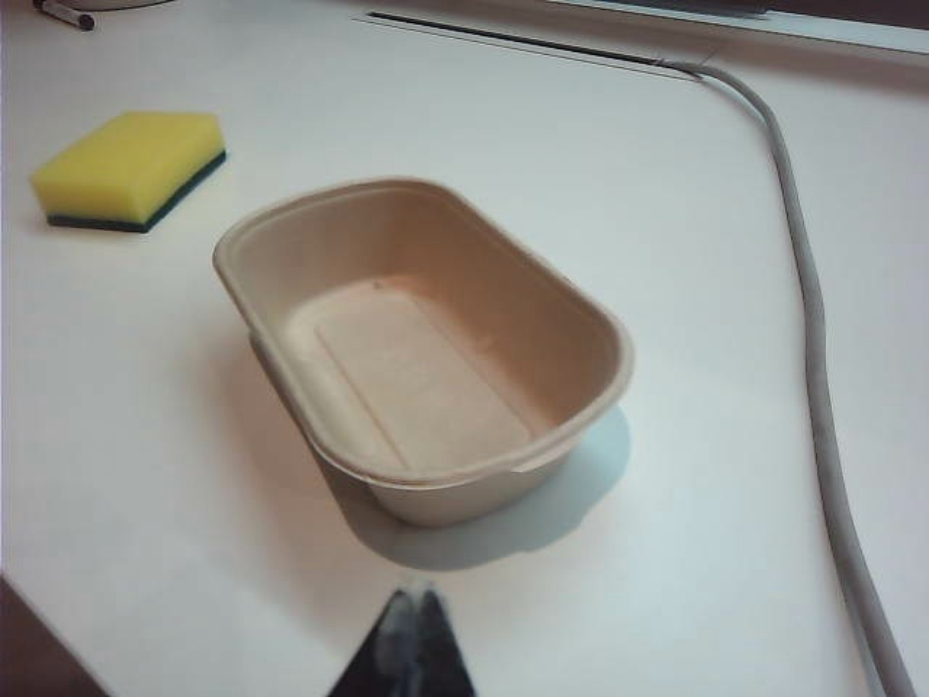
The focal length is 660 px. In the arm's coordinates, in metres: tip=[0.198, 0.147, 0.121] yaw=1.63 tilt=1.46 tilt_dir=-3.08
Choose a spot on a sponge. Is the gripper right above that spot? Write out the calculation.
Sponge: at (127, 173)
Going straight down, the gripper lands: below the picture
Gap right in the picture ≈ -0.201 m
Gap up in the picture ≈ 0.307 m
Picture right, in the arm's axes = (cos(yaw), sin(yaw)) = (cos(1.63), sin(1.63)) = (-0.059, 0.998)
Picture up, in the arm's axes = (-sin(yaw), cos(yaw)) = (-0.998, -0.059)
Move = gap right · picture right + gap up · picture up = -0.201 · (-0.059, 0.998) + 0.307 · (-0.998, -0.059) = (-0.295, -0.219) m
Target = tip + move = (0.198, 0.147) + (-0.295, -0.219) = (-0.097, -0.072) m
Length of the move = √((-0.295)² + (-0.219)²) = 0.367 m
Lined up (within 0.02 m)? 0.367 ≥ 0.02, so no
